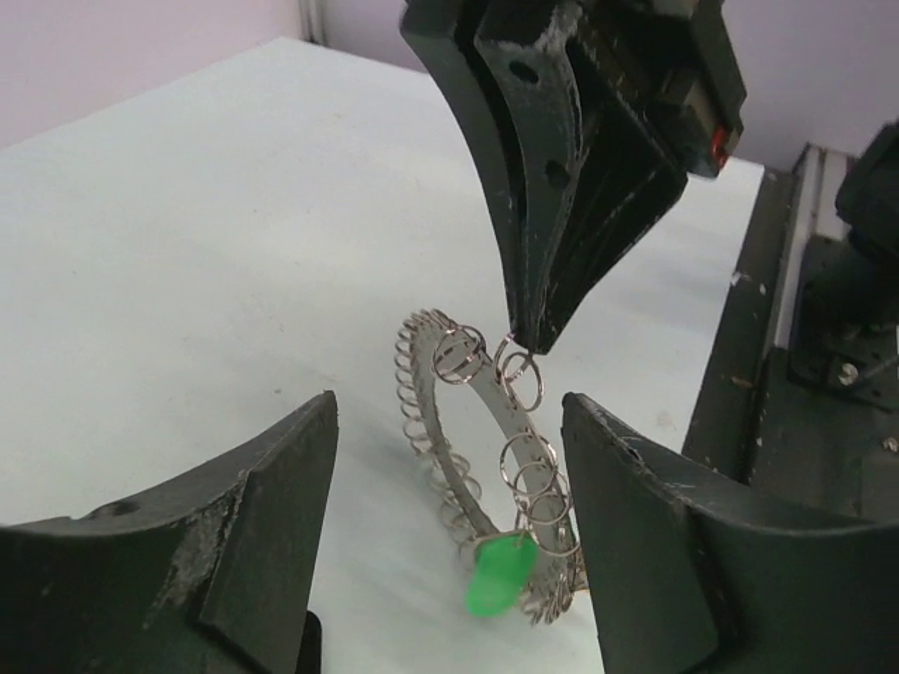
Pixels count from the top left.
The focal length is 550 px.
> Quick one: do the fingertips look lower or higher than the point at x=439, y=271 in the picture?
Lower
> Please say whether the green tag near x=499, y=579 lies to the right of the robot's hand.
Yes
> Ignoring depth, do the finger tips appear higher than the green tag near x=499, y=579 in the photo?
Yes
